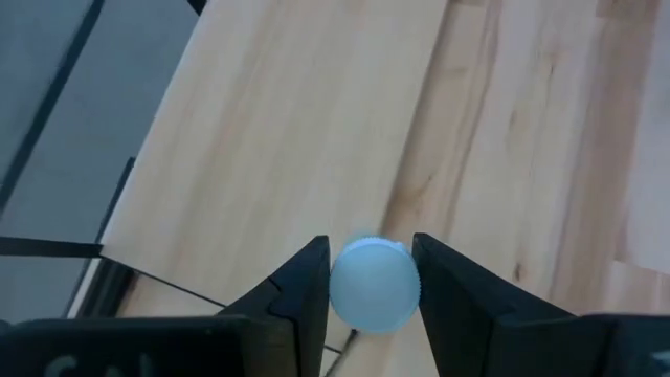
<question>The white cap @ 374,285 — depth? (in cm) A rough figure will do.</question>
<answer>9 centimetres</answer>
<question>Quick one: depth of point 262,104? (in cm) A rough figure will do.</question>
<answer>25 centimetres</answer>
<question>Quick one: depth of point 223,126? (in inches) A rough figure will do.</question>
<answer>10 inches</answer>
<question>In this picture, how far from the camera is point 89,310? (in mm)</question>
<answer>272 millimetres</answer>
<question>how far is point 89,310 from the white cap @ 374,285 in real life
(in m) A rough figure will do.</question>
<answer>0.29 metres</answer>
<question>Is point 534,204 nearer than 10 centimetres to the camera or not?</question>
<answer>No</answer>
